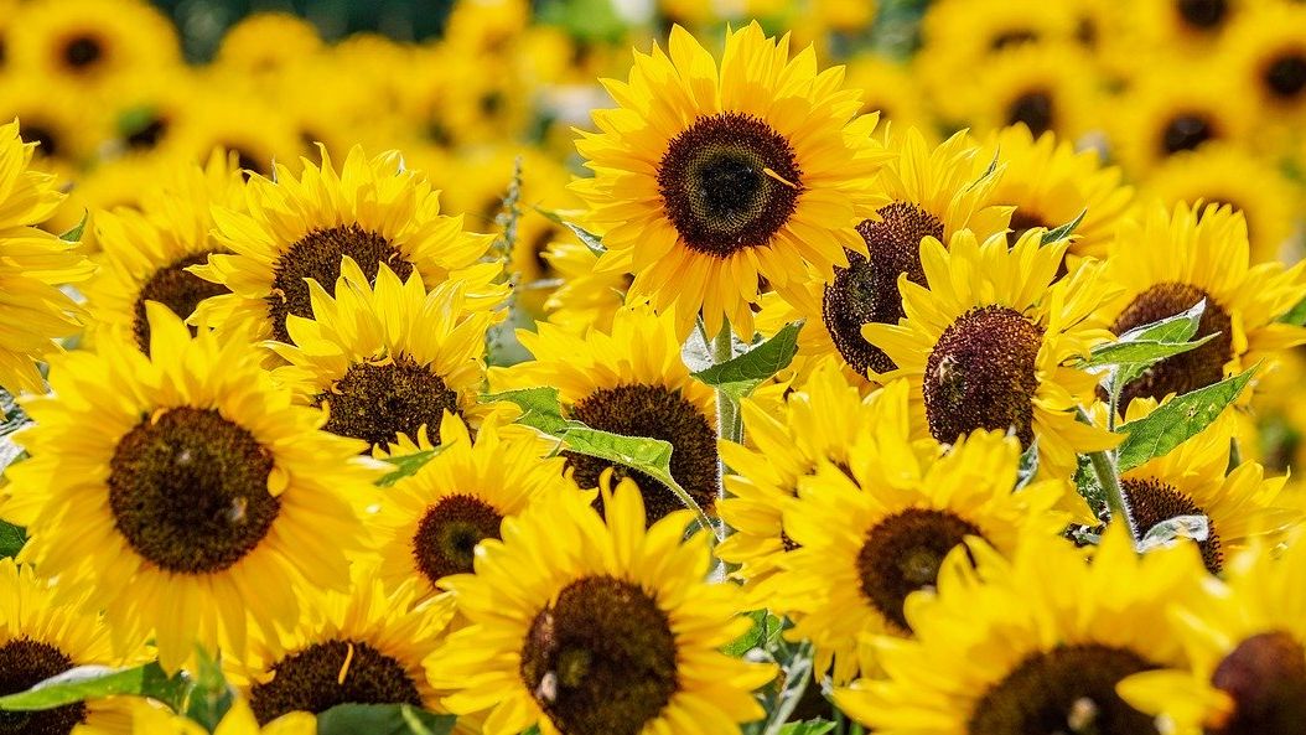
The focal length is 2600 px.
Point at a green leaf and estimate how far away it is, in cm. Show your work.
Position in the image: (1139, 351)
Endpoints: (1079, 363), (1217, 336)
Size in pixels = sqrt((1217 - 1079)^2 + (363 - 336)^2) = 141 px
Actual size: about 6.3 cm
Distance = focal length * actual size / size in pixels = 2600 * 6.3 / 141 = 116.2 cm
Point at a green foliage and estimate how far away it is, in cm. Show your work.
Position in the image: (1177, 420)
Endpoints: (1117, 459), (1255, 369)
Size in pixels = sqrt((1255 - 1117)^2 + (459 - 369)^2) = 165 px
Actual size: about 7.7 cm
Distance = focal length * actual size / size in pixels = 2600 * 7.7 / 165 = 121.3 cm
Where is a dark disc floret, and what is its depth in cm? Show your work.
Position in the image: (876, 283)
Endpoints: (844, 361), (912, 203)
Size in pixels = sqrt((912 - 844)^2 + (361 - 203)^2) = 172 px
Actual size: about 8.5 cm
Distance = focal length * actual size / size in pixels = 2600 * 8.5 / 172 = 128.5 cm
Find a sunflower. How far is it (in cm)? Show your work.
Position in the image: (727, 175)
Endpoints: (600, 262), (855, 92)
Size in pixels = sqrt((855 - 600)^2 + (262 - 92)^2) = 306 px
Actual size: about 15.0 cm
Distance = focal length * actual size / size in pixels = 2600 * 15.0 / 306 = 127.5 cm
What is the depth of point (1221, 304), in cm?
142.8
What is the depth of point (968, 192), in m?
1.301
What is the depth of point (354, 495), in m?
1.116
